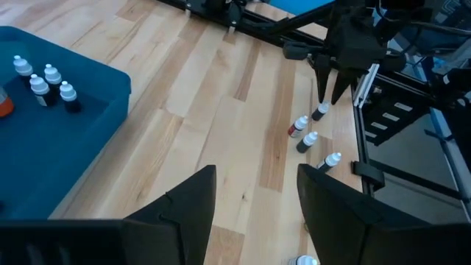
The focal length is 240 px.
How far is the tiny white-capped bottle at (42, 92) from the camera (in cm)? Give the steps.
Real span ≈ 4.8 cm
Opposite edges: (31, 75), (51, 105)
Span in the image = √((51 - 31)² + (105 - 75)²) = 36 px
Depth = focal length · real span / span in the image = 240 · 4.8 / 36 = 32.0 cm
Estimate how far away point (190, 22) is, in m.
0.535
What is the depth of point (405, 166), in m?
1.746
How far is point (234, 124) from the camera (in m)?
0.405
